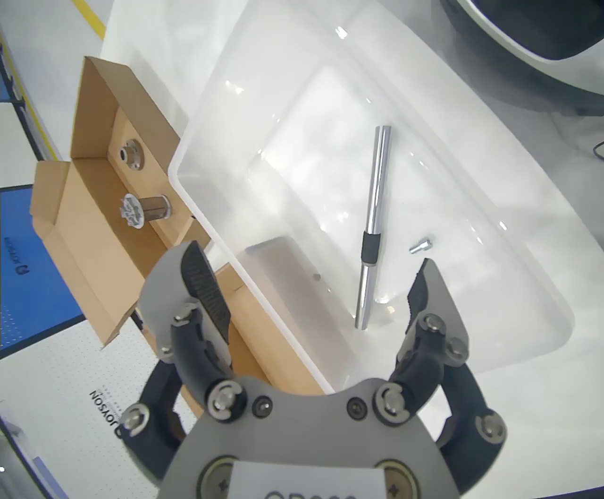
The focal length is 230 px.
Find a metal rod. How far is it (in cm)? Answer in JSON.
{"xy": [370, 250], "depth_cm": 23.9}
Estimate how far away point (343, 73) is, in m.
0.211
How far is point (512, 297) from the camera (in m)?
0.202
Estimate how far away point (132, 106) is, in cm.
30.5
